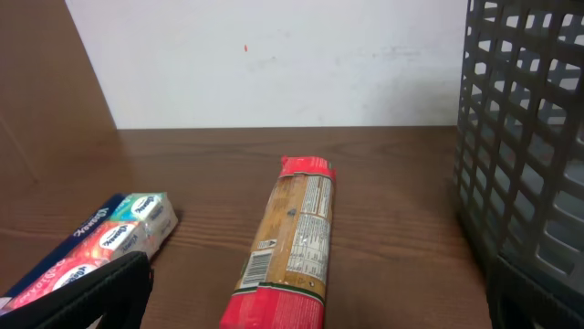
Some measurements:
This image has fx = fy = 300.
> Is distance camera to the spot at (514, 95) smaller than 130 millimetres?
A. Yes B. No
B
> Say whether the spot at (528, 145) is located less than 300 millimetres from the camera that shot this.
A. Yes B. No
A
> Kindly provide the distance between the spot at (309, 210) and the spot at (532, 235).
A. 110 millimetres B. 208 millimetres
B
